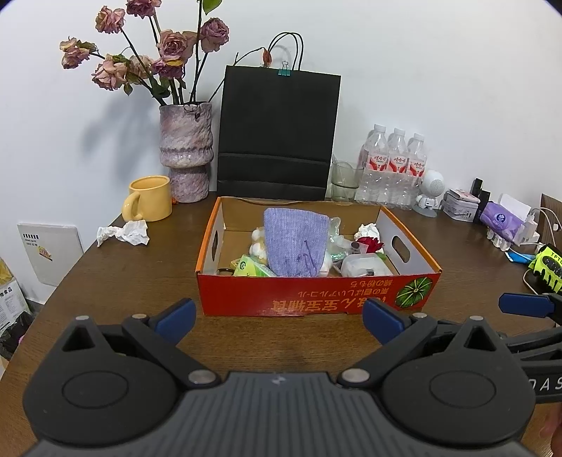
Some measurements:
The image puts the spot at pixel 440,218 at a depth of 69.4 cm.
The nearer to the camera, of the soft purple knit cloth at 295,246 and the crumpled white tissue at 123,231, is the soft purple knit cloth.
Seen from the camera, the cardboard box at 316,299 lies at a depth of 31.6 cm.
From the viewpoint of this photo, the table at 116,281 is 35.2 cm away.
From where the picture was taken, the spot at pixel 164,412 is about 4.3 cm away.
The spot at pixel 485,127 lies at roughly 62.3 cm from the camera.
